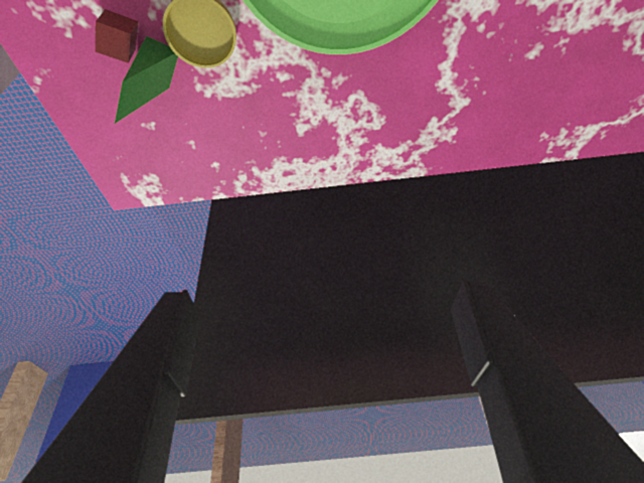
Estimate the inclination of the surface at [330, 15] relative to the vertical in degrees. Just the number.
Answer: 90
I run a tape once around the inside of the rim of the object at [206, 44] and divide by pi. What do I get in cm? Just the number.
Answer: 5.6
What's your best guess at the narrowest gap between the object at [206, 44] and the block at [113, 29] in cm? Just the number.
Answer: 2.3
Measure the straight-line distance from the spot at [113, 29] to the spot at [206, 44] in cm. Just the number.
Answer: 7.5
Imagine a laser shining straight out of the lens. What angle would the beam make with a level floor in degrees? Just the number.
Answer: 41
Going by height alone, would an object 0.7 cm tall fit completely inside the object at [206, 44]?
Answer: Yep.
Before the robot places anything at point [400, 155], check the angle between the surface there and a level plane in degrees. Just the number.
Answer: 0
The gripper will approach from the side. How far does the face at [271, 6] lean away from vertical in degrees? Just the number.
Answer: 69
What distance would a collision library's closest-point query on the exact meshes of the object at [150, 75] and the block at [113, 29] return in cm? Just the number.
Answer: 0.6
